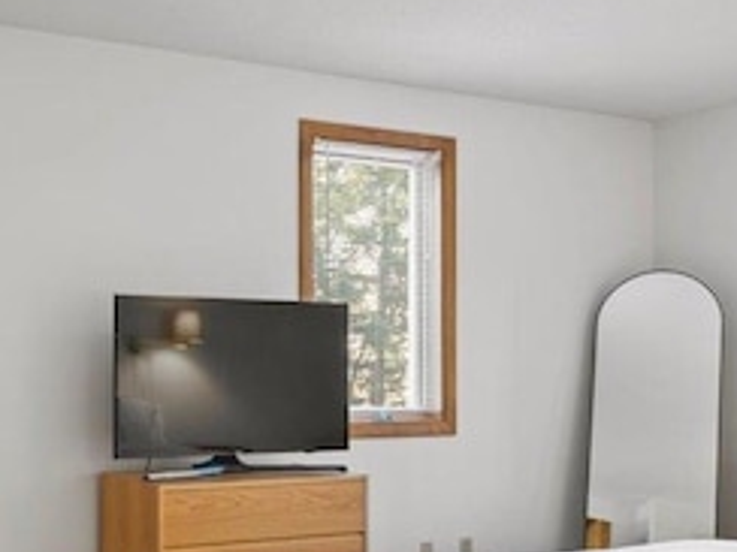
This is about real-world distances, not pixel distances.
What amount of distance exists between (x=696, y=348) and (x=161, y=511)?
116 inches

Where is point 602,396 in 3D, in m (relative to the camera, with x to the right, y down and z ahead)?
(1.12, 0.62, 5.29)

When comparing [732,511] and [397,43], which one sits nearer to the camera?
[397,43]

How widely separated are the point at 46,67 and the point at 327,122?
1.35 m

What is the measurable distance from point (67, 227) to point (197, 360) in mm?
743

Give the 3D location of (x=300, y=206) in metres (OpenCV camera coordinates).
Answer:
(-0.32, -0.31, 4.47)

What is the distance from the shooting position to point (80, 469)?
12.3 ft

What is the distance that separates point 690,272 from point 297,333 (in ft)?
8.00

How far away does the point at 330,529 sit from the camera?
380 centimetres

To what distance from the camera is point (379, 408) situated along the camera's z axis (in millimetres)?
4756

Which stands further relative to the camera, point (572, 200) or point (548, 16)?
point (572, 200)

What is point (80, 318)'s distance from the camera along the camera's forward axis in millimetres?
3785

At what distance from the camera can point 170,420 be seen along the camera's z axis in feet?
12.1

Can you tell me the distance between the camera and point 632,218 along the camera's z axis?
574cm

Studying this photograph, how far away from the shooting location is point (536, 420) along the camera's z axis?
17.2ft

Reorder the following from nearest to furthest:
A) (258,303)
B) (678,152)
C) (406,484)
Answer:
(258,303)
(406,484)
(678,152)

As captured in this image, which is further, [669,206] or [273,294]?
[669,206]

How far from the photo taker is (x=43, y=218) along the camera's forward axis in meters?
3.72

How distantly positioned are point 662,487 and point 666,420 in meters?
0.32

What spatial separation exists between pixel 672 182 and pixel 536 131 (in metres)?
0.87

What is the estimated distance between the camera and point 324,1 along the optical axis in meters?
3.69

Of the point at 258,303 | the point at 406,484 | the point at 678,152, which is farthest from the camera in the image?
the point at 678,152

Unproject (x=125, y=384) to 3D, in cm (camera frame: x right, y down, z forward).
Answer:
(-92, 41, 360)
